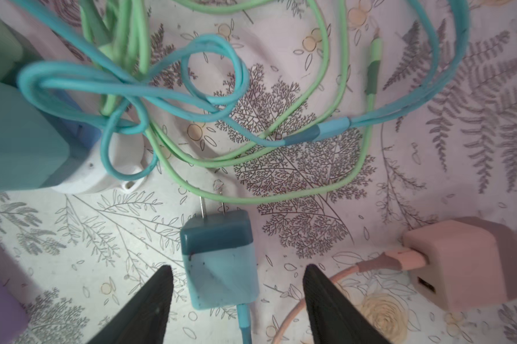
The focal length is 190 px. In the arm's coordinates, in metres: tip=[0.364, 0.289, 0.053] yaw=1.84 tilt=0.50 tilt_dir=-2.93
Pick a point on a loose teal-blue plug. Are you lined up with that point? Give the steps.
Loose teal-blue plug: pixel (220, 259)
Spot straight below the gripper: (238, 266)
Gap right in the picture ≈ -0.010 m
Gap up in the picture ≈ 0.005 m
Picture right, in the arm's axes = (cos(yaw), sin(yaw)) = (cos(1.84), sin(1.84)) = (-0.266, 0.964)
Picture up, in the arm's axes = (-sin(yaw), cos(yaw)) = (-0.964, -0.266)
Move = gap right × picture right + gap up × picture up = -0.010 × (-0.266, 0.964) + 0.005 × (-0.964, -0.266) = (-0.002, -0.011) m
Target = tip + move = (0.364, 0.289) + (-0.002, -0.011) = (0.362, 0.278) m
Length of the move = √((-0.002)² + (-0.011)²) = 0.011 m
Lined up (within 0.02 m)? 0.011 < 0.02, so yes
